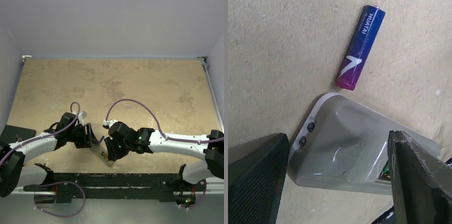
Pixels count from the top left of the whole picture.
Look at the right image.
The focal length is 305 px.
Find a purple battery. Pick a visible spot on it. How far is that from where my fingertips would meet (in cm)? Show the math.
Where the fingertips would meet: pixel (342, 136), depth ≈ 14.8 cm
Purple battery: pixel (359, 47), depth ≈ 14.9 cm
Ahead = object depth − fingertip depth = 14.9 − 14.8 = 0.1 cm
Right of the fingertips ≈ 0.9 cm
Down from the fingertips ≈ -4.3 cm
Distance = √(ahead² + right² + down²) = √(0.1² + 0.9² + (-4.3)²) = 4.4 cm
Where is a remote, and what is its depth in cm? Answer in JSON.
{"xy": [347, 154], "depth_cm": 16.2}
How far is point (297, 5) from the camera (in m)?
0.13
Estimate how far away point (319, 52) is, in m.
0.14
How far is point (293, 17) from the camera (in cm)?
12.8
